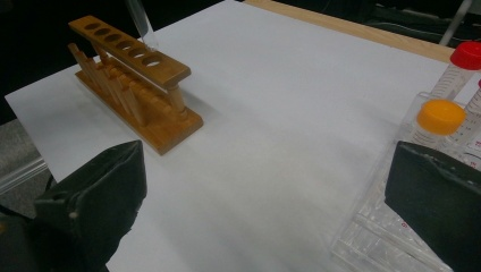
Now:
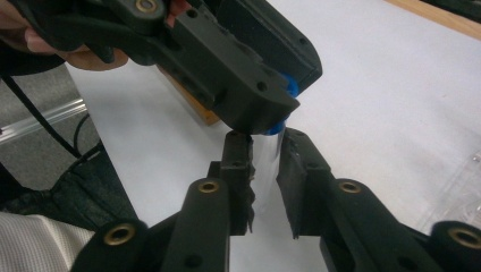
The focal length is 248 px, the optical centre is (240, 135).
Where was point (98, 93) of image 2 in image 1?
[53, 142]
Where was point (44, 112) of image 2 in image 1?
[10, 174]
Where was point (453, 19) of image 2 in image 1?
[369, 31]
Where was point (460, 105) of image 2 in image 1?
[377, 101]
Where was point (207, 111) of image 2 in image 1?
[156, 142]
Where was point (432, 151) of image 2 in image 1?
[358, 143]
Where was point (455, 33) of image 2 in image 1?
[369, 42]
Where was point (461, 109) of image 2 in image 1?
[379, 104]
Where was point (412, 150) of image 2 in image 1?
[341, 145]
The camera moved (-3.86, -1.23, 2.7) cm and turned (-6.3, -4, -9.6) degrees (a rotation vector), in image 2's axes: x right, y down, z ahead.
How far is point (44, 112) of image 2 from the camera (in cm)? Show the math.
In image 1: (10, 174)
Lens distortion: small
Corrected for the turn = (10, 174) rotated by (6.3, 4, 9.6) degrees = (40, 110)
Shift in x = 40 − 44 = -4 px, too small to triangulate
Depth ≈ 108.3 cm
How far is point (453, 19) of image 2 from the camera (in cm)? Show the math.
In image 1: (369, 31)
Lens distortion: small
Corrected for the turn = (369, 31) rotated by (6.3, 4, 9.6) degrees = (419, 19)
Shift in x = 419 − 453 = -34 px
Pixels from centre = 419 − 240 = 179 px
Depth = (focal length × move right − pixels from centre × move ahead) / shift = (248 × (-3.86) − 179 × 2.7) / (-34) = (-957.28 − 483.3) / (-34) = -1440.58 / (-34) = 42.4 cm
